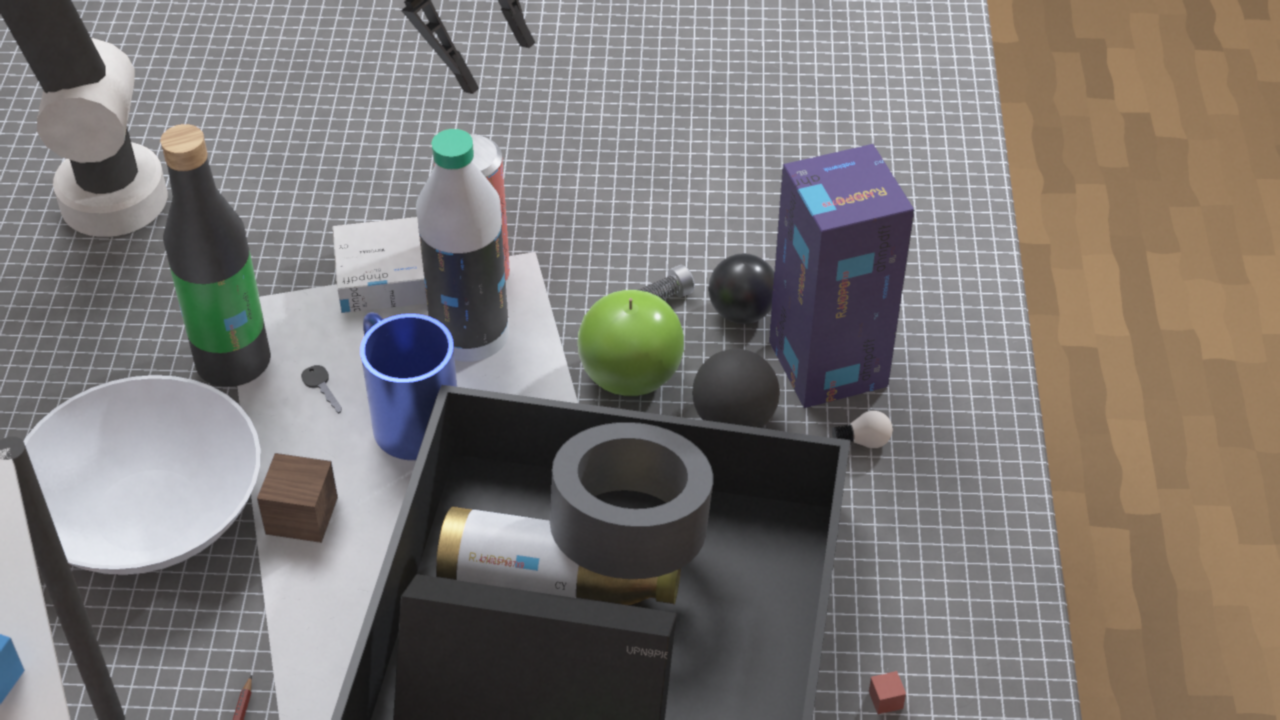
Tell me which of the bulb at pixel (866,430) and pixel (808,694) is more distant from the lens.
A: pixel (808,694)
B: the bulb at pixel (866,430)
Answer: B
which is deeper the cube at pixel (887,692) or pixel (1146,269)
A: the cube at pixel (887,692)
B: pixel (1146,269)
Answer: B
Is the box at pixel (839,273) more distant from the camera than 0.9 m?
A: Yes
B: No
Answer: A
What's the depth of the bowl at pixel (144,471) in this frame?
A: 1.44 m
B: 0.31 m
C: 0.66 m
D: 0.14 m
Answer: A
How much is the distance from the bowl at pixel (144,471) to the cube at pixel (887,692)?
A: 0.36 m
B: 0.93 m
C: 0.58 m
D: 1.50 m
Answer: C
